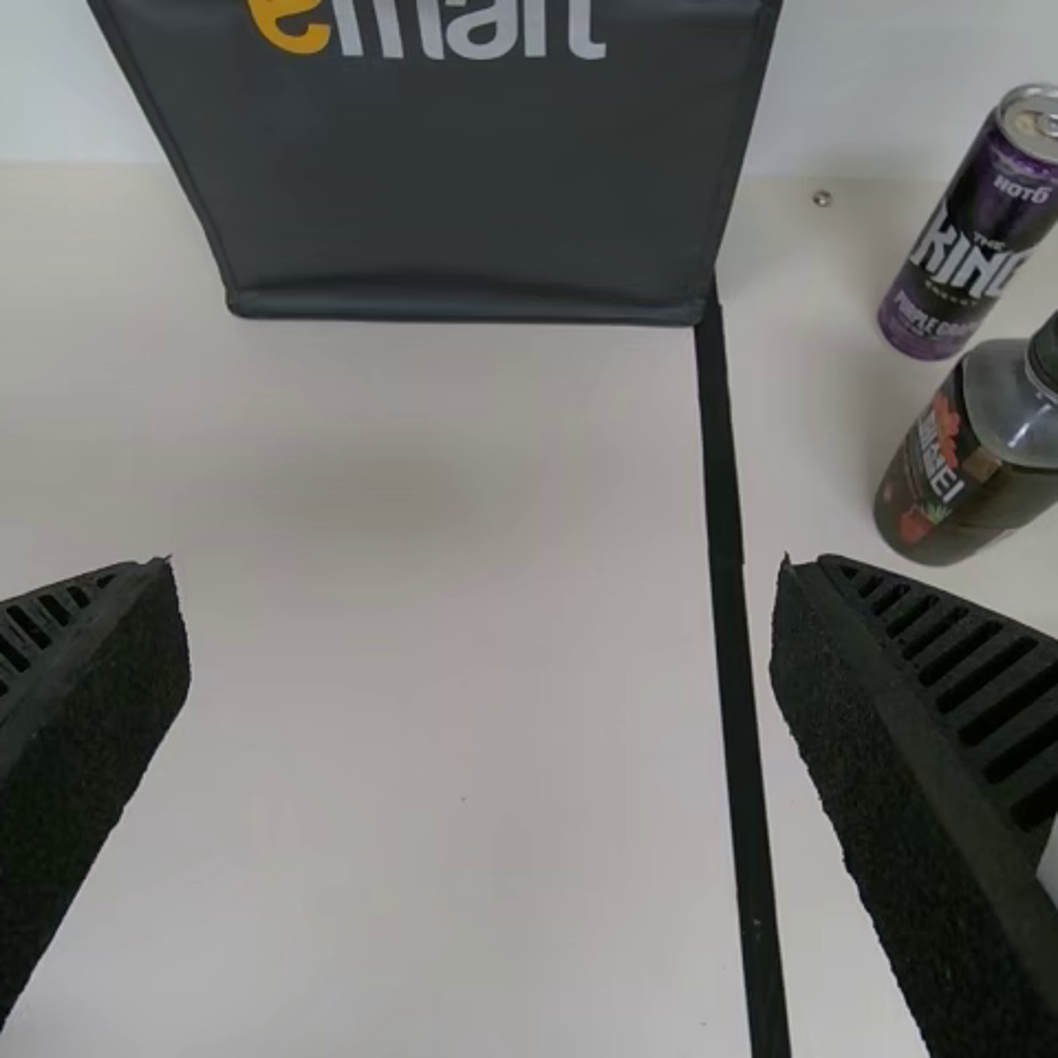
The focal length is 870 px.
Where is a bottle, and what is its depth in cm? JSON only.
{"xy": [1017, 428], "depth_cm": 36.5}
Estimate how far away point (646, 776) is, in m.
0.42
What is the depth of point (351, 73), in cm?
38.2
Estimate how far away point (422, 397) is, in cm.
51.2
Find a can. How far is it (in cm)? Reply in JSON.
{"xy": [1041, 144], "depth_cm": 40.3}
